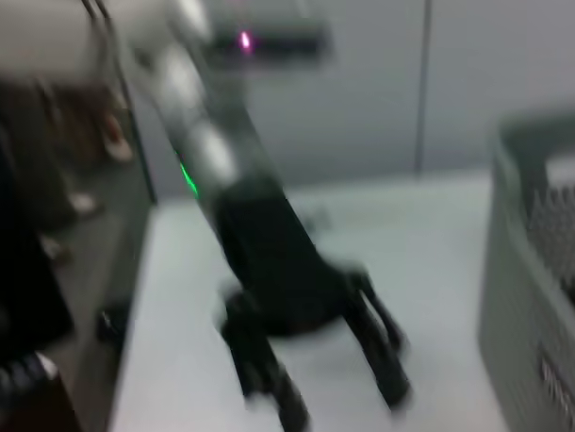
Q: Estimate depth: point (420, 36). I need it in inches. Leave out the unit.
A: 29.3
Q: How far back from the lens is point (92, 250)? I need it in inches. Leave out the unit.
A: 74.2
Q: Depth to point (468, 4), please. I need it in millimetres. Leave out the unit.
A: 718
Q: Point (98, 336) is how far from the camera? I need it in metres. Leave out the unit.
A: 1.536
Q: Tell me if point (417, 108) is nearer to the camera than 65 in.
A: Yes.
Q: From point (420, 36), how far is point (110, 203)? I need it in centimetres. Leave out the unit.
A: 159.6
